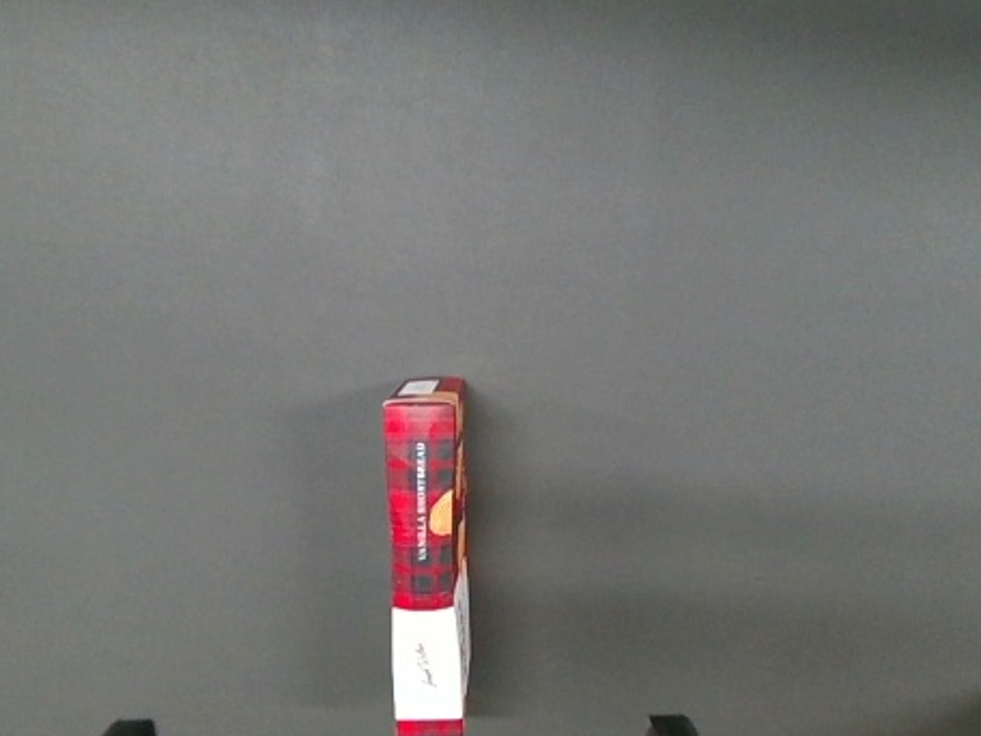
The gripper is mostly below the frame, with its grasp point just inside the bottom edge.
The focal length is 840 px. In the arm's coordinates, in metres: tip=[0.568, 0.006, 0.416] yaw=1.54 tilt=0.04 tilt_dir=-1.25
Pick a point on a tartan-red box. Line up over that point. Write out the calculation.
Tartan-red box: pixel (424, 412)
Where the gripper would land: (454, 453)
Gap right in the picture ≈ -0.016 m
Gap up in the picture ≈ 0.024 m
Picture right, in the arm's axes = (cos(yaw), sin(yaw)) = (cos(1.54), sin(1.54)) = (0.031, 1.000)
Picture up, in the arm's axes = (-sin(yaw), cos(yaw)) = (-1.000, 0.031)
Move = gap right × picture right + gap up × picture up = -0.016 × (0.031, 1.000) + 0.024 × (-1.000, 0.031) = (-0.024, -0.015) m
Target = tip + move = (0.568, 0.006) + (-0.024, -0.015) = (0.544, -0.009) m
Distance to move = √((-0.024)² + (-0.015)²) = 0.028 m
Lined up to begin with (within 0.02 m)? 0.028 ≥ 0.02, so no
